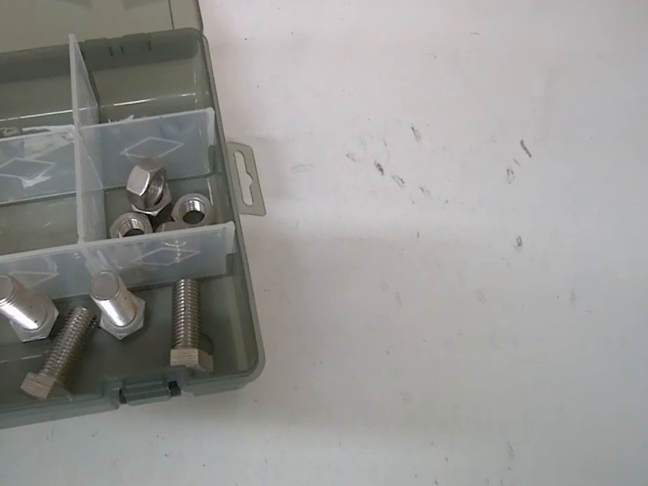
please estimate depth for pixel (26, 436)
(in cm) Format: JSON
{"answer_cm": 20.0}
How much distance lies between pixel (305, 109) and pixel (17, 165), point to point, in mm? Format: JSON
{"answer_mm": 189}
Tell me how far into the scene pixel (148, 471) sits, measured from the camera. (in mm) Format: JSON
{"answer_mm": 208}
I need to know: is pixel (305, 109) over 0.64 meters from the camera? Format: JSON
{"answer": false}
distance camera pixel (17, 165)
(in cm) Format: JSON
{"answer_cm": 22.1}
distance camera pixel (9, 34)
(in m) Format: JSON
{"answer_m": 0.306}
